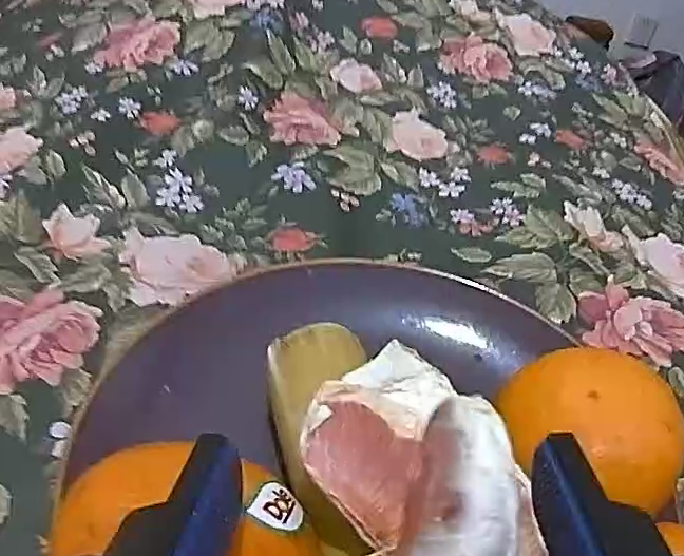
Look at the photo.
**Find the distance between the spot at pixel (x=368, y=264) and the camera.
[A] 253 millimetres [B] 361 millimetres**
A

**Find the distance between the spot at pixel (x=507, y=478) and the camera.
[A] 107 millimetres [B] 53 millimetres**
A

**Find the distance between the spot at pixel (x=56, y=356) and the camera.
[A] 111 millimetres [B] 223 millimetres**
B

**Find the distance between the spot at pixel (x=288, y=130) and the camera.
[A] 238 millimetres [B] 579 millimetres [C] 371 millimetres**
C

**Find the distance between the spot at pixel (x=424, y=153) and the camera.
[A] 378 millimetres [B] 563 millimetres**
A

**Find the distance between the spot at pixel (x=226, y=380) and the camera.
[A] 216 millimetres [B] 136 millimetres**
A

